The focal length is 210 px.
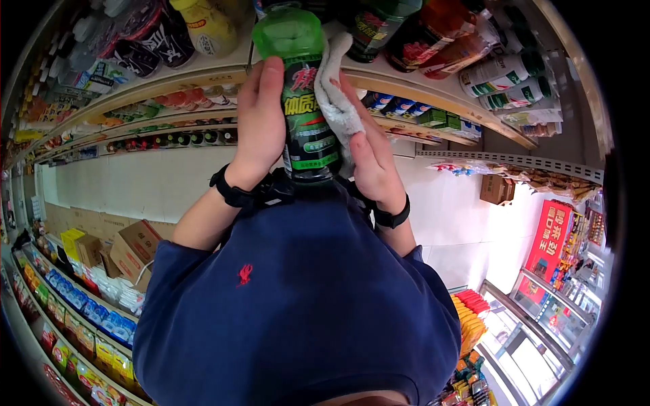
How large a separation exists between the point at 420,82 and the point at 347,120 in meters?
0.280

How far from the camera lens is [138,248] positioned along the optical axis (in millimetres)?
1119

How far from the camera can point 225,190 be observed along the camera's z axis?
0.815 feet

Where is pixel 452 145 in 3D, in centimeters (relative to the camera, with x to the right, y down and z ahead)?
(86.6, -32.2, 94.1)

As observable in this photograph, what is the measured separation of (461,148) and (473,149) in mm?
99

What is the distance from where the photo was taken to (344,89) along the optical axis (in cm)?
20.0

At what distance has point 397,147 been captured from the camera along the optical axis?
1.161 meters

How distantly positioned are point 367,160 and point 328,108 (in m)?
0.071

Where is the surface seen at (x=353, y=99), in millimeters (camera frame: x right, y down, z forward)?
(56, -111, 203)

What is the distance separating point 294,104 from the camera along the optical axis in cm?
18.7

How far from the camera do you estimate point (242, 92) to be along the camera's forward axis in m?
0.194

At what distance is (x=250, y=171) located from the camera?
22.5 cm

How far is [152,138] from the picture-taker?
96.5 centimetres

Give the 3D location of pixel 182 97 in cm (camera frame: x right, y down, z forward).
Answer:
(-36.3, -31.3, 49.6)

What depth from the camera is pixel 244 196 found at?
0.829 feet

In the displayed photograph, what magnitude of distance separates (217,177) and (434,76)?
40.4 cm

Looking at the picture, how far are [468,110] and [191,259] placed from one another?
87.8cm
